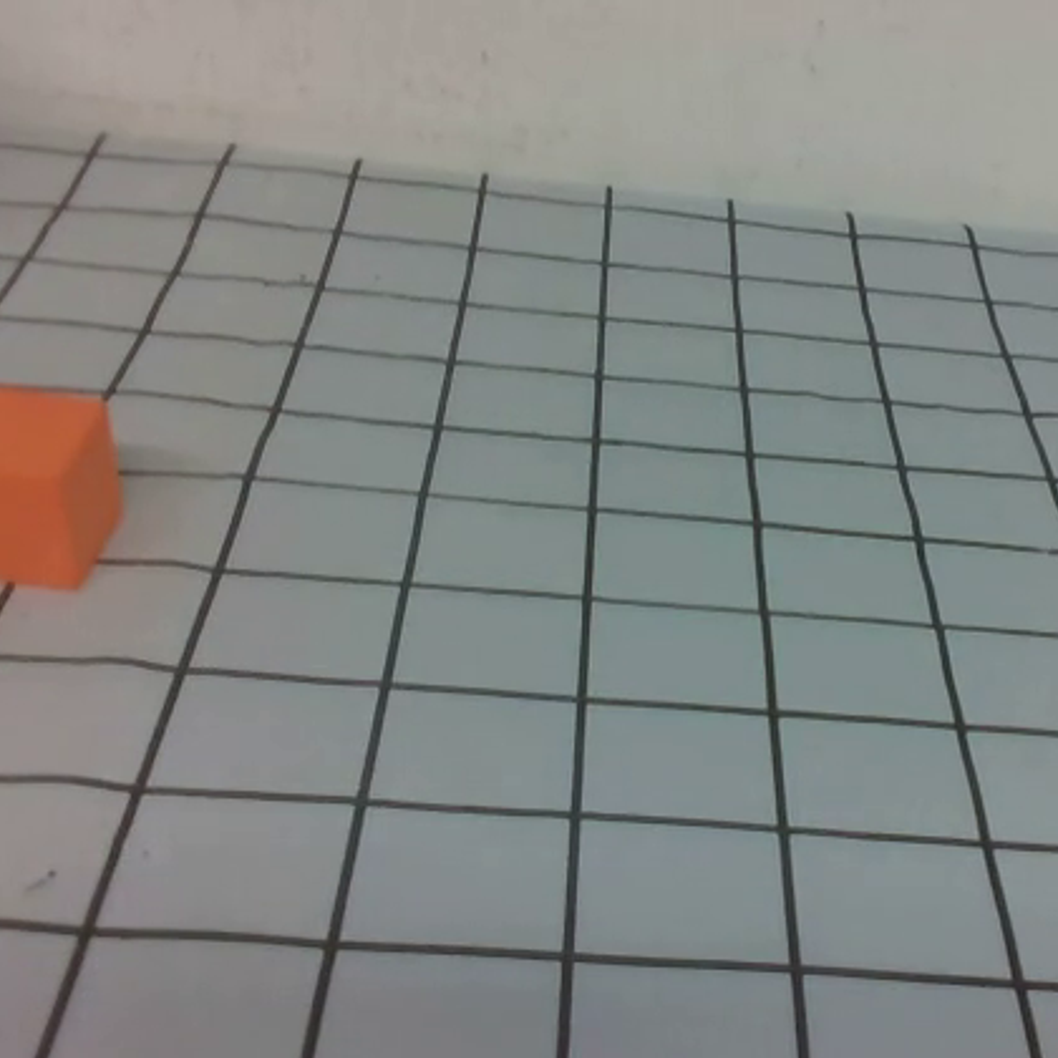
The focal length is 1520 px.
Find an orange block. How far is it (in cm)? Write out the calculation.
Position in the image: (16, 477)
Endpoints: (5, 579), (25, 391)
Apparent span = sqrt((25 - 5)**2 + (579 - 391)**2) = 189 px
Real span ~ 4.8 cm
Depth = focal length * real span / apparent span = 1520 * 4.8 / 189 = 38.6 cm
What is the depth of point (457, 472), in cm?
44.8
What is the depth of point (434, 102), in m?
0.593
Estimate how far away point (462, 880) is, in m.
0.328
